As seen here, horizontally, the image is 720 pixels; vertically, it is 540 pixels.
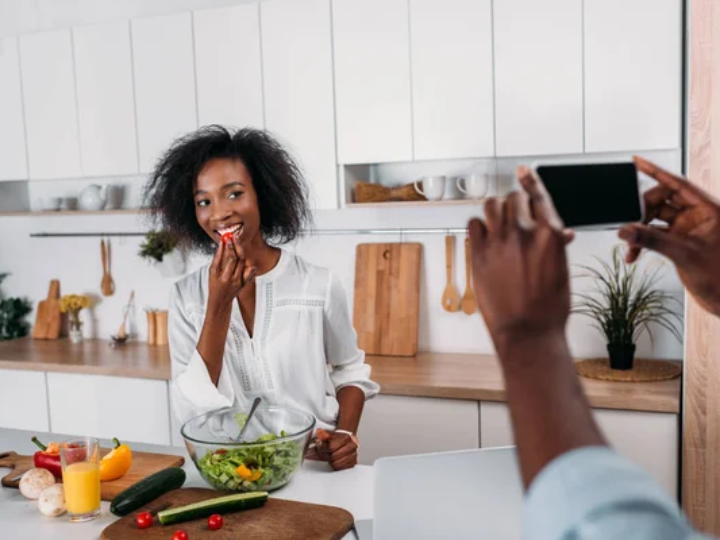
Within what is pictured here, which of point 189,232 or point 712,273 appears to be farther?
point 189,232

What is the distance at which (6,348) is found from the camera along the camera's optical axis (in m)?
3.60

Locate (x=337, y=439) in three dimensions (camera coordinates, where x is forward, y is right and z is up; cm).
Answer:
(162, -5, -36)

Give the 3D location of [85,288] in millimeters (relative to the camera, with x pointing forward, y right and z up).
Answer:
(3848, -1399, -93)

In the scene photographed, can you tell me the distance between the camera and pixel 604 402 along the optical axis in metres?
2.42

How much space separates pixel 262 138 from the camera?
6.79 ft

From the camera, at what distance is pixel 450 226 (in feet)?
10.4

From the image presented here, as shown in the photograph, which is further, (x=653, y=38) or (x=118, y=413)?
(x=118, y=413)

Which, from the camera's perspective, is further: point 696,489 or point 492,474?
point 696,489

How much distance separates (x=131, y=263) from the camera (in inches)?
146

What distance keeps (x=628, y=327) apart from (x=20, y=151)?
278cm

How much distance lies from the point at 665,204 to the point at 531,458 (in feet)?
1.54

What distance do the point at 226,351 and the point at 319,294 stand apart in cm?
29

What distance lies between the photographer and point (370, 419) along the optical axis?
2770 millimetres

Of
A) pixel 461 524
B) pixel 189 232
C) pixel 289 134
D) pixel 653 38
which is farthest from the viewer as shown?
pixel 289 134

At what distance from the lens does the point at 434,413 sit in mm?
2684

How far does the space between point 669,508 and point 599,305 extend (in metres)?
2.55

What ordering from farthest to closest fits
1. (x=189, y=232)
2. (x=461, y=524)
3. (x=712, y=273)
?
1. (x=189, y=232)
2. (x=461, y=524)
3. (x=712, y=273)

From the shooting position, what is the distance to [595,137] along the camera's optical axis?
8.59 ft

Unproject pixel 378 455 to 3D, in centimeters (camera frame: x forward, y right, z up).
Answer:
(281, 7, -69)

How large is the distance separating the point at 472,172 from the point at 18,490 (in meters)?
2.03

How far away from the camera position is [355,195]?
9.98ft

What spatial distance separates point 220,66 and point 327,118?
1.71 ft
